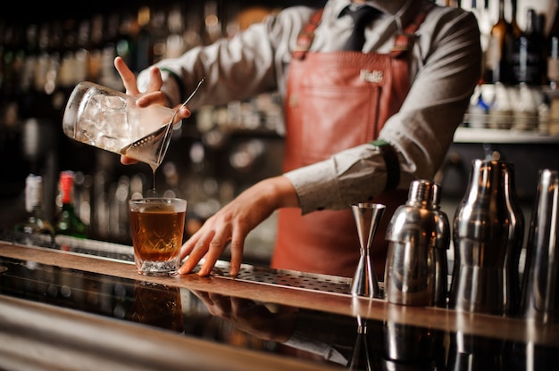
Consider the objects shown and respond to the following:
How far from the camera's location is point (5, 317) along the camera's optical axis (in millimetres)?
955

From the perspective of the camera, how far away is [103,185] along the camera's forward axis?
14.0ft

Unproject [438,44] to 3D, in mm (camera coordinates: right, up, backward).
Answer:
(471, 418, -1854)

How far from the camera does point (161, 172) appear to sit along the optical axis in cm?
424

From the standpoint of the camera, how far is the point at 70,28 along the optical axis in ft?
14.4

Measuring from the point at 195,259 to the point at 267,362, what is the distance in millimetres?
543

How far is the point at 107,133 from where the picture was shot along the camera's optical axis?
1.26 m

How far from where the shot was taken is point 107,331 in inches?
33.3

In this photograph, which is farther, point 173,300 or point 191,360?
point 173,300

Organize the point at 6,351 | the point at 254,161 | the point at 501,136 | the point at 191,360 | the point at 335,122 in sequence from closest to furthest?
the point at 191,360 → the point at 6,351 → the point at 335,122 → the point at 501,136 → the point at 254,161

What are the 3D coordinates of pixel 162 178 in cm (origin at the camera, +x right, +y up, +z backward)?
(-78, 5, -422)

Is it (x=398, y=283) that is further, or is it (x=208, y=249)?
(x=208, y=249)

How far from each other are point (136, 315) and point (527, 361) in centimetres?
54

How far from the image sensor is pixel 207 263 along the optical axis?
1.23 meters

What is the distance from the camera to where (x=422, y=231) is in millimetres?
1037

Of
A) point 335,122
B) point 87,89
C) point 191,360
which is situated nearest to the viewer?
point 191,360

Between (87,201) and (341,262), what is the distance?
2.62 m

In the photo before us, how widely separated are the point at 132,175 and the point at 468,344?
12.1 ft

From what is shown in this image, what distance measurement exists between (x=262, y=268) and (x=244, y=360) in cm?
63

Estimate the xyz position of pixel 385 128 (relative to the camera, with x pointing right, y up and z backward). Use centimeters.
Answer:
(28, 15, -166)

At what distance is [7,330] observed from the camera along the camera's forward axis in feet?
3.13

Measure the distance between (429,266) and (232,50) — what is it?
1292 mm

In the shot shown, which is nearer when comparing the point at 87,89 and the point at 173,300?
the point at 173,300
